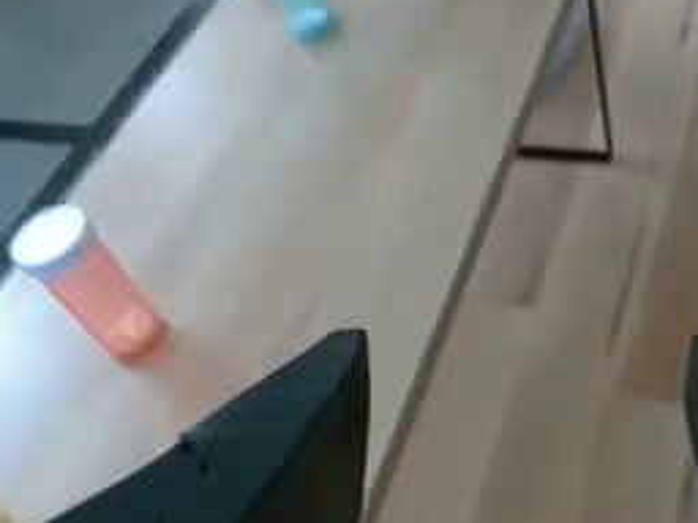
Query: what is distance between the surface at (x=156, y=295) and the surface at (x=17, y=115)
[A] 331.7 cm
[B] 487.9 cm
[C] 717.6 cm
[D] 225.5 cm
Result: [D]
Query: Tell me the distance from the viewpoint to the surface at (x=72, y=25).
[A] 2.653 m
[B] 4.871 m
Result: [A]
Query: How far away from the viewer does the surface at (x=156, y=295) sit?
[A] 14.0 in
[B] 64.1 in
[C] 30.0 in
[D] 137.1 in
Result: [A]
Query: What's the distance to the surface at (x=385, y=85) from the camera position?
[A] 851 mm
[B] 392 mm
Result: [B]
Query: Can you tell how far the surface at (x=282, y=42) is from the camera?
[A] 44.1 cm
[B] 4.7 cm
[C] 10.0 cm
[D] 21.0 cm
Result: [A]
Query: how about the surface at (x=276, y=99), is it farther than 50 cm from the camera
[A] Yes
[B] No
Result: [B]
